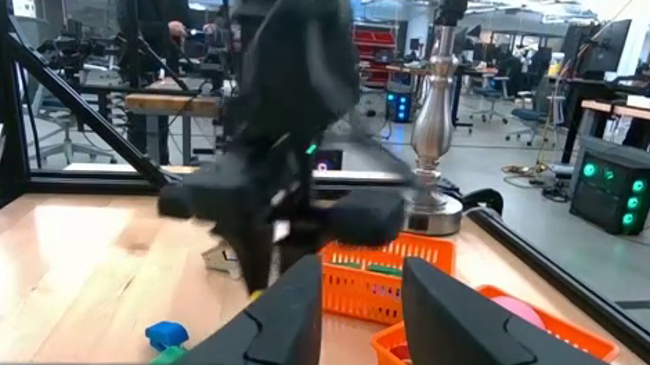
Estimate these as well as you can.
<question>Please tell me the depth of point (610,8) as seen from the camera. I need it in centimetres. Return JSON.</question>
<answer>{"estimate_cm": 400.5}</answer>
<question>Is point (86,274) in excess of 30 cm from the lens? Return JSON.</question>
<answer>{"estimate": true}</answer>
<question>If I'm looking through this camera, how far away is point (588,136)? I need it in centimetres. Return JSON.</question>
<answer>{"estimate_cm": 349.5}</answer>
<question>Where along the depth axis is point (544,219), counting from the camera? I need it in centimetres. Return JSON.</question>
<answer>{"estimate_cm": 321.1}</answer>
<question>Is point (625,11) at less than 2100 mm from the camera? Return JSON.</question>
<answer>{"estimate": false}</answer>
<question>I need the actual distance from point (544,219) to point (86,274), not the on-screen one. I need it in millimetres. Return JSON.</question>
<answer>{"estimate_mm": 3299}</answer>
